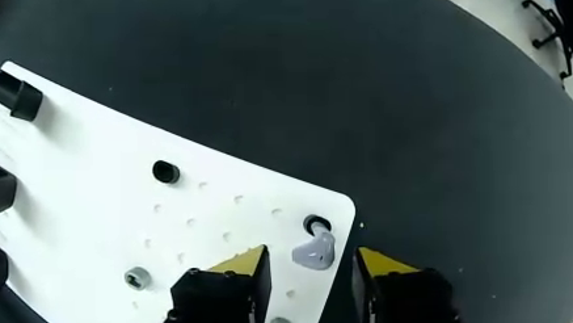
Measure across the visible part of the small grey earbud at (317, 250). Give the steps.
Real span ≈ 1.3 cm
Edges: (306, 241), (332, 262)
Apparent span = √((332 − 306)² + (262 − 241)²) = 33 px
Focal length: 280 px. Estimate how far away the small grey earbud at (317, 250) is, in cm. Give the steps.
Distance = focal length × real span ÷ apparent span = 280 × 1.3 ÷ 33 = 11.0 cm
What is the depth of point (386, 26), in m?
0.180
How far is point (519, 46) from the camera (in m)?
1.326
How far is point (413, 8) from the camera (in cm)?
19.0
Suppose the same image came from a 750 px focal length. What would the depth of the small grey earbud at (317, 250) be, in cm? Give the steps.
Distance = focal length × real span ÷ apparent span = 750 × 1.3 ÷ 33 = 29.5 cm
